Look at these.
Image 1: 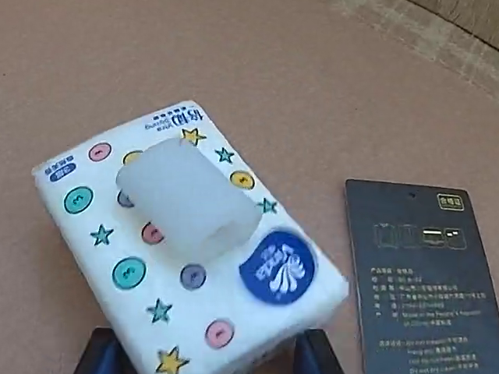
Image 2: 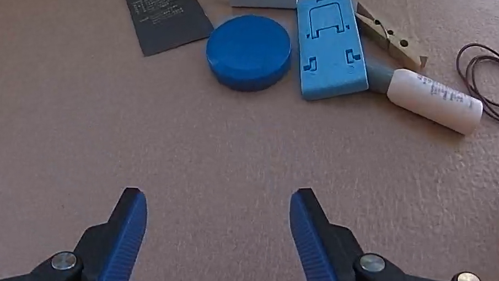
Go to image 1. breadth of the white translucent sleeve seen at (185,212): 0.02 m.
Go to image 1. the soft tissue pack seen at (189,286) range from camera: 0.10 m.
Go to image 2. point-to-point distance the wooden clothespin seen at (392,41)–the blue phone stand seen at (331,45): 0.04 m.
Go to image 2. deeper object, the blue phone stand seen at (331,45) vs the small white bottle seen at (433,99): The blue phone stand.
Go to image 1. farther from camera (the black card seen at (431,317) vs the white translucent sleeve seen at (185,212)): The black card.
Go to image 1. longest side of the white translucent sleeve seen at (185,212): 0.03 m.
